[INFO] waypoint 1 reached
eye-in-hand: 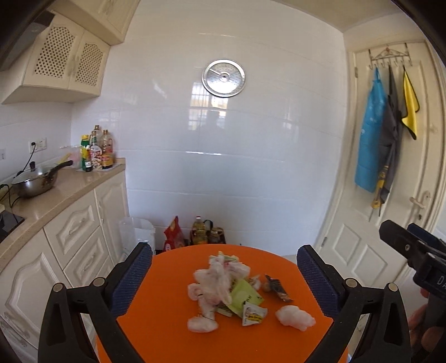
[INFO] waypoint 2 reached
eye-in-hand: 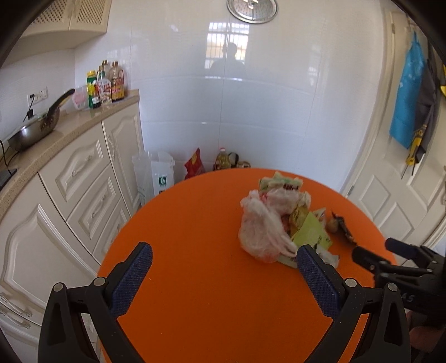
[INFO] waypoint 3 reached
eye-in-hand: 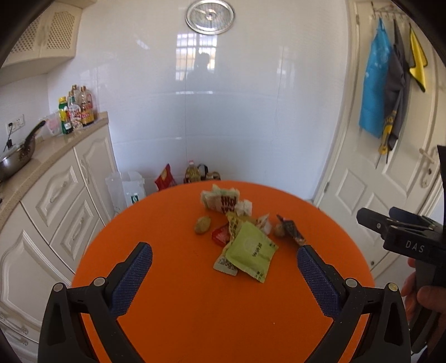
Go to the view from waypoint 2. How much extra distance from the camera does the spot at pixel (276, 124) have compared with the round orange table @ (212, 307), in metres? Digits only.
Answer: 0.849
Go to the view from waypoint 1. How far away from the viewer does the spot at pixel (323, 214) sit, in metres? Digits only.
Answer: 1.382
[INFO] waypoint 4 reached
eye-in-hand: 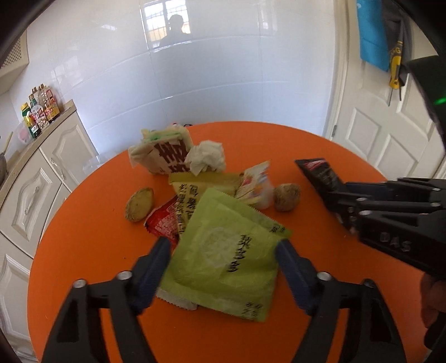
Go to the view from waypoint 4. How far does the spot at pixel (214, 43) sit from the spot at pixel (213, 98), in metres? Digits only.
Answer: 0.304
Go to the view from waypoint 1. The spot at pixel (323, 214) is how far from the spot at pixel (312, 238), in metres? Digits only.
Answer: 0.269
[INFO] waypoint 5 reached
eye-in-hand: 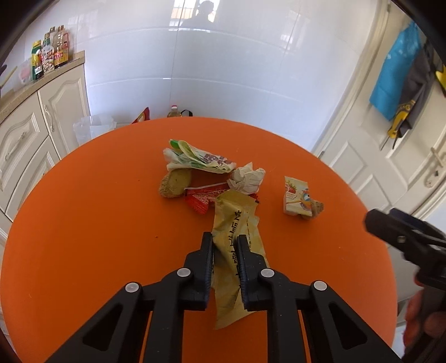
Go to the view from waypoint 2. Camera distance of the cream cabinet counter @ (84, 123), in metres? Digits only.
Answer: 0.523
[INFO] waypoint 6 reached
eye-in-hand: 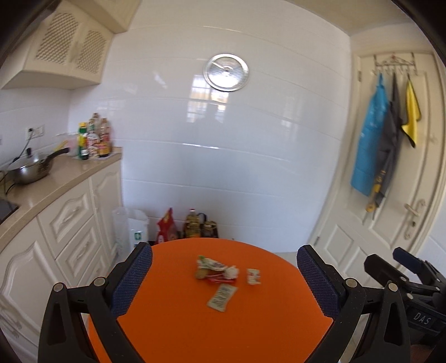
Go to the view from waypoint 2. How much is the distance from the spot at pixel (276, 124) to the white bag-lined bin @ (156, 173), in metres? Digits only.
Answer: 0.815
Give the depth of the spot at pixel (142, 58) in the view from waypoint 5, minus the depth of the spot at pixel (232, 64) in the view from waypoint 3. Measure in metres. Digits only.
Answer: -0.358
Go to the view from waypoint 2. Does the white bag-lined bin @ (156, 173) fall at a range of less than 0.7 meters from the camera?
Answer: Nope
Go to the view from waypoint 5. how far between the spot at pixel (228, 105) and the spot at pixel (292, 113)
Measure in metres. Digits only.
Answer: 0.398
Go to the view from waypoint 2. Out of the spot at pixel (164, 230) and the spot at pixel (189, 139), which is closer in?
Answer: spot at pixel (164, 230)
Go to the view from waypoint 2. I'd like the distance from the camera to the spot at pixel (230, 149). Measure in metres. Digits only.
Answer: 1.173
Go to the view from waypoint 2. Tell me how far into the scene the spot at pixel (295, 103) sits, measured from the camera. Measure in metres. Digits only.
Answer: 0.956
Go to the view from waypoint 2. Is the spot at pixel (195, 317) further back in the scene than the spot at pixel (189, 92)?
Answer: Nope
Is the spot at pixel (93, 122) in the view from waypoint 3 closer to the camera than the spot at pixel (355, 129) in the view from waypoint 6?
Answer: Yep
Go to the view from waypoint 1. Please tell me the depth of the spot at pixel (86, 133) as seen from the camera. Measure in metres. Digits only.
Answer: 1.058
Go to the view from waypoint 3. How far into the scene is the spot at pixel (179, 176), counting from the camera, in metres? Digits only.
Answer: 1.342
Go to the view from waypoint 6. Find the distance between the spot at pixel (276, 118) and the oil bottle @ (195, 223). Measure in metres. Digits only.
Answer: 1.000
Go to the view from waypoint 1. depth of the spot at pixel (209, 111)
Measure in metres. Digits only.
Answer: 1.136
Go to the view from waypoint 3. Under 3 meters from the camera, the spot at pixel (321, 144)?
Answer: Yep
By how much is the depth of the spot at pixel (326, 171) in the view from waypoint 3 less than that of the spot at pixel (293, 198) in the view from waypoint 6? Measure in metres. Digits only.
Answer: 0.216
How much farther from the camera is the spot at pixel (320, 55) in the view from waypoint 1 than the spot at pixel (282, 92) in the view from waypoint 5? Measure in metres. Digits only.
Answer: 0.180
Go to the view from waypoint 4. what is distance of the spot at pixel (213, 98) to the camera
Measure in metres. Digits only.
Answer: 0.851
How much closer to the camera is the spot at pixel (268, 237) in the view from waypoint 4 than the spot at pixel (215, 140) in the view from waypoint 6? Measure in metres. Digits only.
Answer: 1.091
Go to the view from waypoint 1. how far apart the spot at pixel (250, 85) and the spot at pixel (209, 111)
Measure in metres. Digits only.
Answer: 0.359
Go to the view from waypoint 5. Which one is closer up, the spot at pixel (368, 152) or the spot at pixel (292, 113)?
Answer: spot at pixel (368, 152)
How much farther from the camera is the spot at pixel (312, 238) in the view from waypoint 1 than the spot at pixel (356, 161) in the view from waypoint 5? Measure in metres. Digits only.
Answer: 0.686
